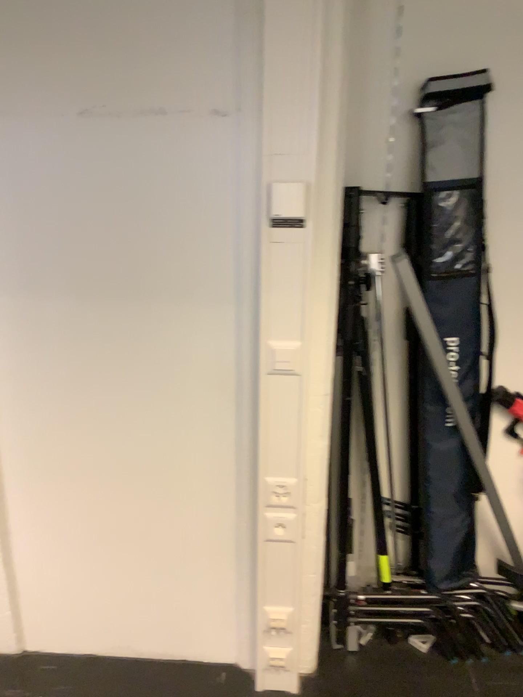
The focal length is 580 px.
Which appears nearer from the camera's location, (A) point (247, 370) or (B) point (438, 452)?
(A) point (247, 370)

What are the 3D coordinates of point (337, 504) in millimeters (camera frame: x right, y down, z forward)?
(242, 510, 1807)

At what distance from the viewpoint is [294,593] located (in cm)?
171

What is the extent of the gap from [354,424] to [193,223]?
883 millimetres

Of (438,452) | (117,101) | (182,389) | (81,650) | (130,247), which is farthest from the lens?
(81,650)

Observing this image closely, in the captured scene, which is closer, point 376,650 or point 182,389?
point 182,389

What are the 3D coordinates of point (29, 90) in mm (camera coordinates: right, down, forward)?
(-549, -598, 1376)

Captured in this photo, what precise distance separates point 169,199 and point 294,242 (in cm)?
34

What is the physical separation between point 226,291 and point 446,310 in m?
0.63

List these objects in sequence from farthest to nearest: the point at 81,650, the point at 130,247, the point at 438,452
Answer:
1. the point at 81,650
2. the point at 438,452
3. the point at 130,247

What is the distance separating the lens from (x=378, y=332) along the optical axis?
1.85 m

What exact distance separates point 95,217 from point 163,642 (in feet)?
4.48

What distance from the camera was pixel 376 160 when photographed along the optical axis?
168 cm

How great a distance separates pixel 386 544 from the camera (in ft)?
6.68

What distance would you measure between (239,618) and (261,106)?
1499mm

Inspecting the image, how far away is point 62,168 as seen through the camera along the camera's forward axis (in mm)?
1426

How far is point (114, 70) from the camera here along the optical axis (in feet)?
4.42

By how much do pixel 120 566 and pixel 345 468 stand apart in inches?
30.3

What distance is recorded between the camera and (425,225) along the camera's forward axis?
63.1 inches

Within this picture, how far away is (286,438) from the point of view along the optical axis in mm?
1518

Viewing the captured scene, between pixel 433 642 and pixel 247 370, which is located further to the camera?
pixel 433 642

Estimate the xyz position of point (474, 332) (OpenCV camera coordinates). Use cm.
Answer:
(62, -3, 169)

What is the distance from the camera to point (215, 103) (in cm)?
136
